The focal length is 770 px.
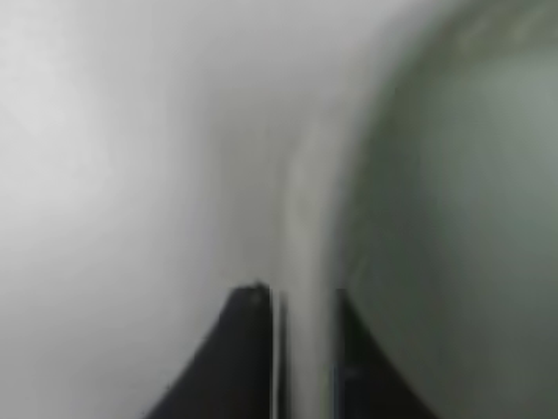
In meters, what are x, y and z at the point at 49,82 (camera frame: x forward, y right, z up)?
(0.149, -0.045, 0.025)

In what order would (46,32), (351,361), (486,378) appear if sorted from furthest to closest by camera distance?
(486,378) > (46,32) > (351,361)

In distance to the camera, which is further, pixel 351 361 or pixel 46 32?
pixel 46 32

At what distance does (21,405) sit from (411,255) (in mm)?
85

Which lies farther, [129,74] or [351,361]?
[129,74]

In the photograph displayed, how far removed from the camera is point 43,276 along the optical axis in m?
0.155

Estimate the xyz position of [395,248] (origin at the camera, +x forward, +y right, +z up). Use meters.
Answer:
(0.163, 0.024, -0.008)

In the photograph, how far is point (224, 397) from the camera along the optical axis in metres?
0.088

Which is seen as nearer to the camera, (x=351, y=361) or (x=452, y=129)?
(x=351, y=361)

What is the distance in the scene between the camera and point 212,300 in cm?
16.2

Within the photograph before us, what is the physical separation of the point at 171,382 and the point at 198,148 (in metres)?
0.049

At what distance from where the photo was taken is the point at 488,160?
0.535 ft

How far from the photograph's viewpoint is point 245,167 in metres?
0.158

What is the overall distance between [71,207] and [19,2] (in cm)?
4.1

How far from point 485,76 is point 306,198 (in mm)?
46

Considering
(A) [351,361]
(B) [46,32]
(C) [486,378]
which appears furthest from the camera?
(C) [486,378]

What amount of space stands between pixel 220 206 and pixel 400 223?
38mm

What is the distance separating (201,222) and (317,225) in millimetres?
24

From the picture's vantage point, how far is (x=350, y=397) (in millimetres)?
88

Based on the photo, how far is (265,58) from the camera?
15.5 cm

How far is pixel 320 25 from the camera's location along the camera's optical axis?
0.511 ft

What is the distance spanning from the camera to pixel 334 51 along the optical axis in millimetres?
157

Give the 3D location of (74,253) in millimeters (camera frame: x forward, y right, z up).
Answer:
(155, -41, -9)
